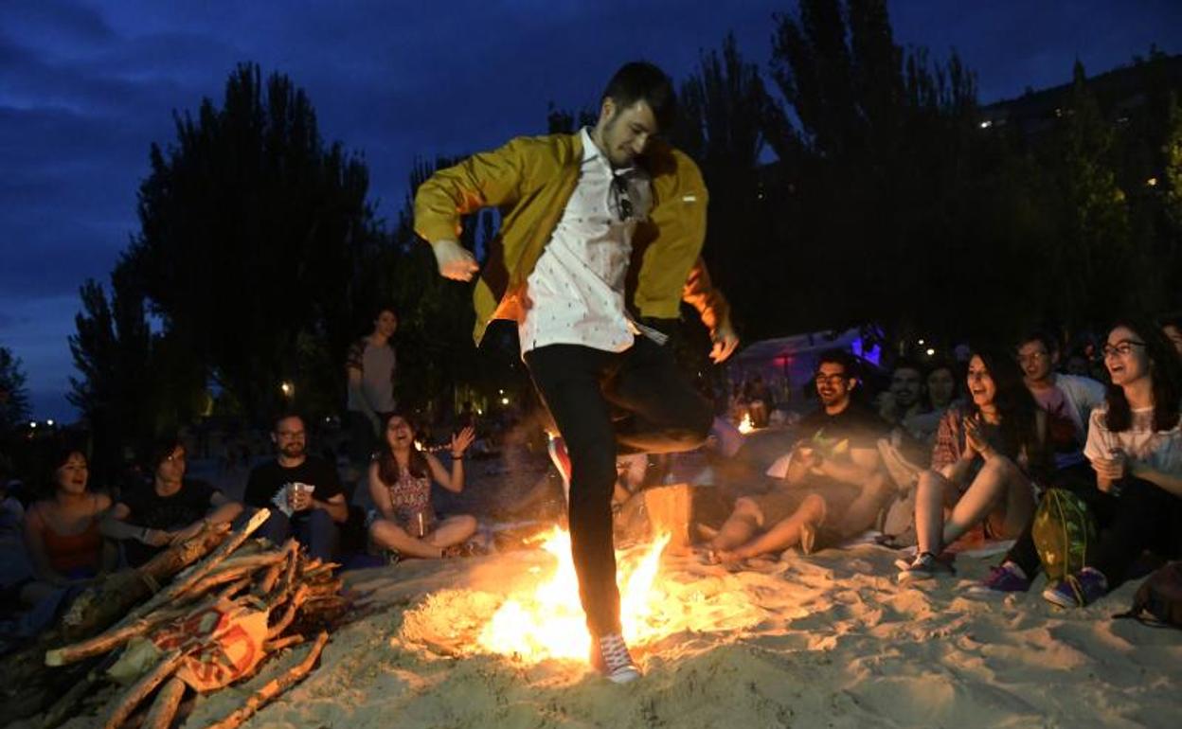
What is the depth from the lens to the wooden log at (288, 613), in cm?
358.2
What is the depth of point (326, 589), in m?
3.883
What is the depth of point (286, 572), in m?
3.666
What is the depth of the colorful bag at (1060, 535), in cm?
390.2
